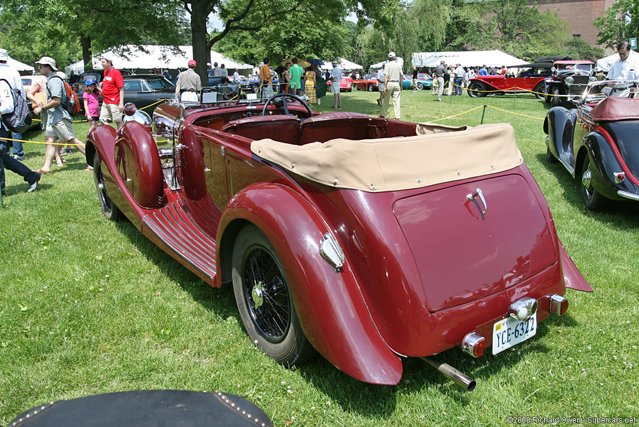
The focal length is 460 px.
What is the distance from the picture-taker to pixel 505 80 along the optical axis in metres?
22.8

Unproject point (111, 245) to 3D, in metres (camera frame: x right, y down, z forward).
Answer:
(-2.15, 0.33, 4.73)

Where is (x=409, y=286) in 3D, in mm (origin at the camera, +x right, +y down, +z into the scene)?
(446, 358, 2271)

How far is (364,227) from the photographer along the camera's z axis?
2344 mm

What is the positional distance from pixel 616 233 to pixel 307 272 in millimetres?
3999

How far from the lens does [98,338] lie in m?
3.16

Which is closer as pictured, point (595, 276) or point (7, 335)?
point (7, 335)

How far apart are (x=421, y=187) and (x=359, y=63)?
68251mm

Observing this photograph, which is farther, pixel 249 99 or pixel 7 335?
pixel 249 99

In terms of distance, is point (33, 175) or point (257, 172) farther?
point (33, 175)

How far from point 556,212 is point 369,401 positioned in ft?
13.5

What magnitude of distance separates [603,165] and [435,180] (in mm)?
3496

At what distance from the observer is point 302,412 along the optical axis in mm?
2465

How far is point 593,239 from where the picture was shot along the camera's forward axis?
4.68m

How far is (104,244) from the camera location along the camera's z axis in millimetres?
4734

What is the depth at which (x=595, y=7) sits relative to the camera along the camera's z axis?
73.6 meters

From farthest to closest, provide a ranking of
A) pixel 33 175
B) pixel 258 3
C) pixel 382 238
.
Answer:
1. pixel 258 3
2. pixel 33 175
3. pixel 382 238

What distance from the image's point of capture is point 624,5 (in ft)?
131

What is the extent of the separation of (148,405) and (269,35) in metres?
24.3

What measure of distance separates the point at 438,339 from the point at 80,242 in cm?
395

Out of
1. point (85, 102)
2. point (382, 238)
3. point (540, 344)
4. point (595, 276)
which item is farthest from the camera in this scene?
point (85, 102)

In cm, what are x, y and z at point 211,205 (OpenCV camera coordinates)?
(-93, -6, 396)

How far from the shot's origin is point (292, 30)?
29703 millimetres
